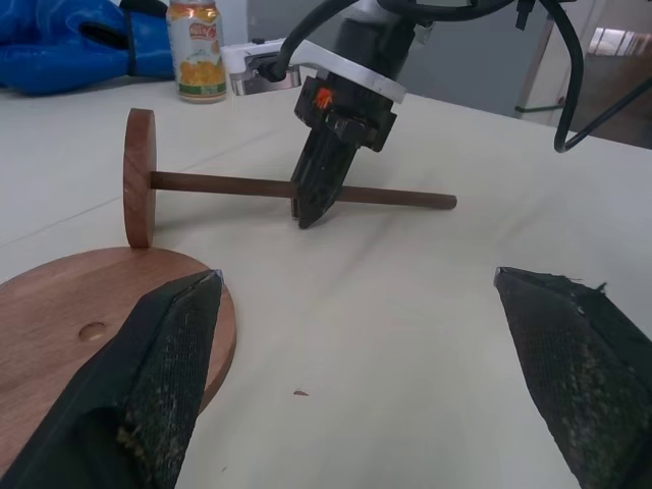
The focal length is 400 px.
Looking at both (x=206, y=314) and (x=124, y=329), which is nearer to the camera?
(x=124, y=329)

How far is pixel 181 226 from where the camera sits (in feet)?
0.940

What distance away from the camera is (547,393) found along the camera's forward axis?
0.079 meters

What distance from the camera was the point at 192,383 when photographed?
0.079 meters

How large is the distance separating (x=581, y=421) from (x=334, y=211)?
25.8cm

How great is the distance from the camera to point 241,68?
0.244 metres

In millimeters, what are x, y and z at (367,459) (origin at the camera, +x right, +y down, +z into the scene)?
(17, 86, 161)

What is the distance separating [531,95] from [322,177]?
0.891 m

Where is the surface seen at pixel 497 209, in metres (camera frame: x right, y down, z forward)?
(0.146, -0.031, 0.342)

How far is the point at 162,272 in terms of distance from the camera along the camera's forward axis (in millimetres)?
233

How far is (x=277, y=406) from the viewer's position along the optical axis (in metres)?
0.179

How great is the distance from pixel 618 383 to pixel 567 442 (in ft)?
0.064

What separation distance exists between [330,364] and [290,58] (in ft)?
0.572

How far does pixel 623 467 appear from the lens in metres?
0.060

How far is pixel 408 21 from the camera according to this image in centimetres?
23.2

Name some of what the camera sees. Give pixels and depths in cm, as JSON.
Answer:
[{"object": "small disc", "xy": [141, 175], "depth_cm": 22.6}]

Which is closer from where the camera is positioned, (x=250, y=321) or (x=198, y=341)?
(x=198, y=341)

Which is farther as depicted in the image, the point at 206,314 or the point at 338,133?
the point at 338,133
